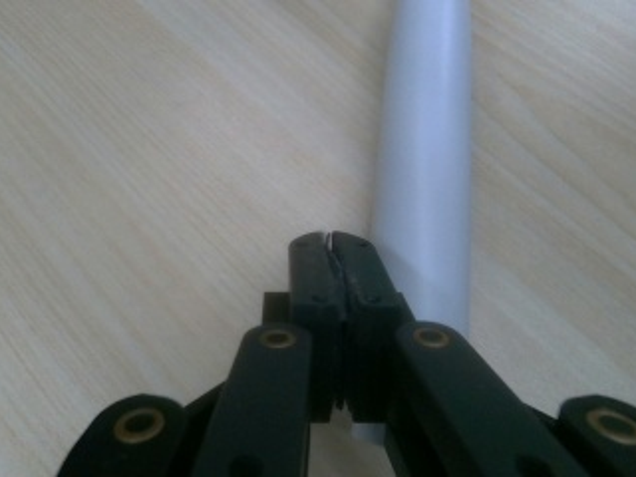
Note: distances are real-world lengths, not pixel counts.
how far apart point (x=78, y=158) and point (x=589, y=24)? The distance from point (x=78, y=158) to point (x=589, y=24) is 177 millimetres.
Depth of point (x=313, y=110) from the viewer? Along the camera's viewing axis, point (x=313, y=110) is 143 millimetres out.
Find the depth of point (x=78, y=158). Point (x=78, y=158) sits 139 millimetres from the camera.
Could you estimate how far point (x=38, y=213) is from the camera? Judging by eye, point (x=38, y=213) is 133 millimetres from the camera.
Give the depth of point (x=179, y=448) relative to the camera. The distance from the camera to point (x=179, y=448) is 52 millimetres.
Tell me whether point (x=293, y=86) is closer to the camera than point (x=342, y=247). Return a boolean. false
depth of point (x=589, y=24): Point (x=589, y=24) has a depth from the camera of 150 millimetres.
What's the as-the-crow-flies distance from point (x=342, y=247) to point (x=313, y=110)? distance from point (x=342, y=247) to point (x=313, y=110) is roughly 65 millimetres
